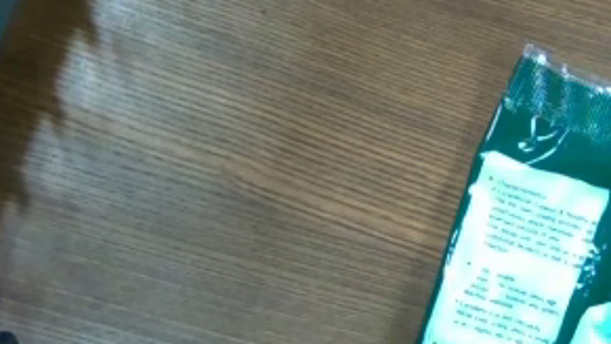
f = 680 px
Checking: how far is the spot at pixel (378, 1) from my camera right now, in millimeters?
282 millimeters
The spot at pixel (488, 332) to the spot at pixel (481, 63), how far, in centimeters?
10.9 centimeters
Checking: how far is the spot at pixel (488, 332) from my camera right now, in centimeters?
26.2 centimeters
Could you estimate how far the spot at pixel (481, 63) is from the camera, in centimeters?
27.8 centimeters
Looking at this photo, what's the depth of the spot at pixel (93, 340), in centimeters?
29.3 centimeters
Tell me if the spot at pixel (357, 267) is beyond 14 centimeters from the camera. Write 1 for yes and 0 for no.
1
